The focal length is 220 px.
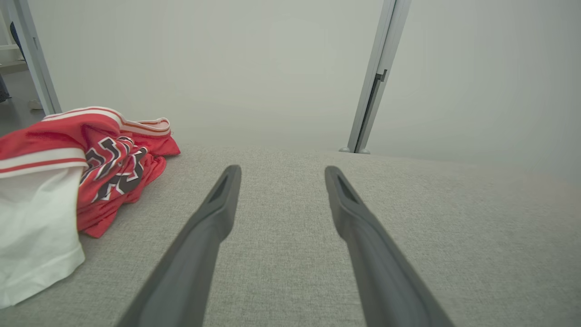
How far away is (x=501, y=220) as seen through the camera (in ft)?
0.971

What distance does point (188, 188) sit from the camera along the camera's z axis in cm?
30.0

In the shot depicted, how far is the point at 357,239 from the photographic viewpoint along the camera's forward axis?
7.0 centimetres

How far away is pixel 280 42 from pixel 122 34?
0.443 m

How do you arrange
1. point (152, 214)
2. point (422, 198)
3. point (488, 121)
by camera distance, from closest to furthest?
point (152, 214), point (422, 198), point (488, 121)

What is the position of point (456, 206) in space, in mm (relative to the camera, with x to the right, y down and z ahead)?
(243, 71, 313)

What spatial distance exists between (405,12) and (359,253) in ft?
2.332

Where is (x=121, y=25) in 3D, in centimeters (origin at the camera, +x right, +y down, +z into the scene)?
(-46.1, -36.8, 58.9)

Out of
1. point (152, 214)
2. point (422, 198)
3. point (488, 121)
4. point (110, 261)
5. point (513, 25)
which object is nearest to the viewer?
point (110, 261)

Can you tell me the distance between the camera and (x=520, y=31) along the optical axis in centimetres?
57.4

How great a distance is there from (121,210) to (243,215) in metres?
0.143

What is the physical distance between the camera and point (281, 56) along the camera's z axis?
2.057ft

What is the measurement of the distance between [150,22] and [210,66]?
191 millimetres

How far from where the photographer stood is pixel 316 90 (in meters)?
0.671

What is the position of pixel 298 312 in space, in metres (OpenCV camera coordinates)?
(0.008, 0.127, 0.179)

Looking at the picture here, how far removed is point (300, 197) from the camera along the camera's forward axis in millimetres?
302

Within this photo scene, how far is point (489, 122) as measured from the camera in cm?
70.8

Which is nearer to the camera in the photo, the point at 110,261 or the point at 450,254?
the point at 110,261

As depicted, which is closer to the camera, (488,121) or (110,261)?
(110,261)

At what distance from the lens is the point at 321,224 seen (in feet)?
0.857

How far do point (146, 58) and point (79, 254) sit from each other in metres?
0.622

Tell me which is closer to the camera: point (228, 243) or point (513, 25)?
point (228, 243)

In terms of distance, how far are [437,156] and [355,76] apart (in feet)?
1.381
